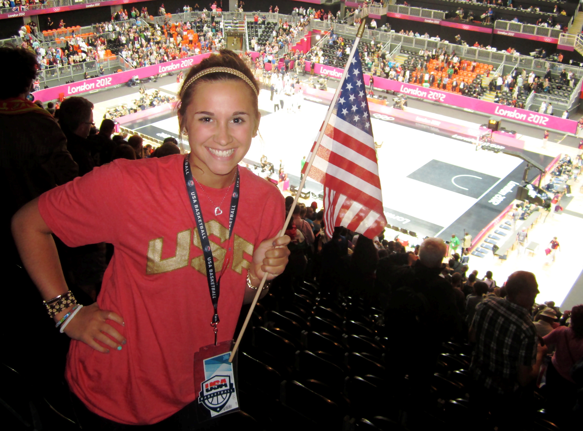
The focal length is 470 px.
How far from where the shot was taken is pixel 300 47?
34.1 m

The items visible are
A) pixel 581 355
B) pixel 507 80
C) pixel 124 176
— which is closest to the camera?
pixel 124 176

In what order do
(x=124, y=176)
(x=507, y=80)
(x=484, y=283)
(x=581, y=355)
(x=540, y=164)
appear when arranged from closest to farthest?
(x=124, y=176) → (x=581, y=355) → (x=484, y=283) → (x=540, y=164) → (x=507, y=80)

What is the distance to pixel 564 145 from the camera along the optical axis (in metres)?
22.8

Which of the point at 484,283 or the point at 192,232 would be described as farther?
the point at 484,283

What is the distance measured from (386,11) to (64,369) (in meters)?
36.2

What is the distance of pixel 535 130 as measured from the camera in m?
24.3

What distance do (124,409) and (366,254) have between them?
4779 millimetres

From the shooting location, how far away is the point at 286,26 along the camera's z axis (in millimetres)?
34969

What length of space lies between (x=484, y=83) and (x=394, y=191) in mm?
13265

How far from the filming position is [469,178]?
2005 cm

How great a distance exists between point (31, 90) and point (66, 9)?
30346mm

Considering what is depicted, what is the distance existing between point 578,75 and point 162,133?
2209 centimetres

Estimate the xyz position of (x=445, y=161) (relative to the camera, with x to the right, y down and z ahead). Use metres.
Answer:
(6.92, -2.43, 21.30)

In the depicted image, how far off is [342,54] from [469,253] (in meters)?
20.1

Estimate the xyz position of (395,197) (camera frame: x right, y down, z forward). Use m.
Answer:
(4.01, -0.70, 18.25)

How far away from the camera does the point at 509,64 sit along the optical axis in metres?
27.8

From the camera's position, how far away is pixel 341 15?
3606 cm

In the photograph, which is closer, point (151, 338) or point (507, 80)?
point (151, 338)

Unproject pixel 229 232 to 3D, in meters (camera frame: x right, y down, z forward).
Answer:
(-0.24, 0.07, 1.86)

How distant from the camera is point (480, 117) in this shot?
25391mm

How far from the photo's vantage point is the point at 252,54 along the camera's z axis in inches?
1284
